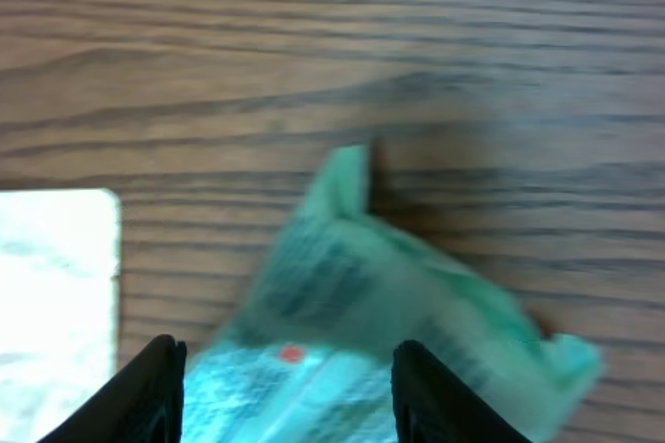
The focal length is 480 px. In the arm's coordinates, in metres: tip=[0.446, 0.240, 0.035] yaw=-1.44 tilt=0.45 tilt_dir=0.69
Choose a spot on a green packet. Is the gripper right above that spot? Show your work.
Green packet: pixel (358, 290)
Going straight down, the gripper lands at: (319, 333)
Gap right in the picture ≈ 0.009 m
Gap up in the picture ≈ 0.011 m
Picture right, in the arm's axes = (cos(yaw), sin(yaw)) = (cos(-1.44), sin(-1.44)) = (0.130, -0.991)
Picture up, in the arm's axes = (-sin(yaw), cos(yaw)) = (0.991, 0.130)
Move = gap right × picture right + gap up × picture up = 0.009 × (0.130, -0.991) + 0.011 × (0.991, 0.130) = (0.012, -0.007) m
New position = tip + move = (0.446, 0.240) + (0.012, -0.007) = (0.458, 0.233) m
Length of the move = √(0.012² + (-0.007)²) = 0.014 m
Lined up (within 0.02 m)? 0.014 < 0.02, so yes
